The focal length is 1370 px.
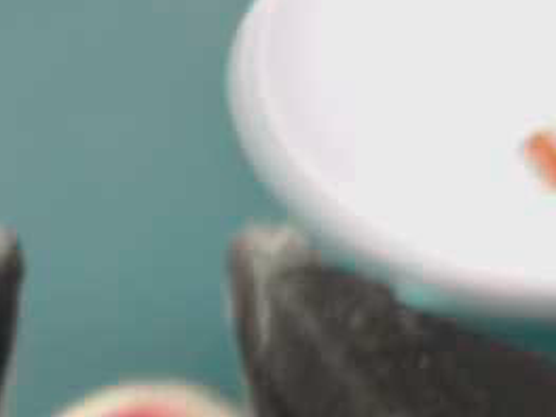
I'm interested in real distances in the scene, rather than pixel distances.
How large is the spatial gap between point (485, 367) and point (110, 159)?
351 millimetres

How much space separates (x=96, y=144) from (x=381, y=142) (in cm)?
9.7

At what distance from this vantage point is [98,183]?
17.27 inches

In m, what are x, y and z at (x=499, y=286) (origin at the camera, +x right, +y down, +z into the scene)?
(0.052, 0.019, 0.333)

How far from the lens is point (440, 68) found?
0.430 meters

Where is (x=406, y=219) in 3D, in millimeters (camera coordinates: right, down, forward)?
(37, 3, 399)

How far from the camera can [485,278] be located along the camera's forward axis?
0.336 metres

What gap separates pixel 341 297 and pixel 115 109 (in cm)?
34.5

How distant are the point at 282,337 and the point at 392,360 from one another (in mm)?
21

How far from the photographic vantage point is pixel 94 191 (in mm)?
437

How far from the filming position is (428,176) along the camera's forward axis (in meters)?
0.414

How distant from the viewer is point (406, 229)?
0.396 metres

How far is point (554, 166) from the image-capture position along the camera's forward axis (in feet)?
1.370

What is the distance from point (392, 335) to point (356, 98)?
1.006 feet

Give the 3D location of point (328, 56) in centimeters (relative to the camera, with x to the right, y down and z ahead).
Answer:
(1.5, -4.5, 40.9)

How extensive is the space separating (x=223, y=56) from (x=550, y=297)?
0.183m

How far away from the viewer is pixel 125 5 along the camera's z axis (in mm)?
498

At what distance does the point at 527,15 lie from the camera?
43.1 centimetres
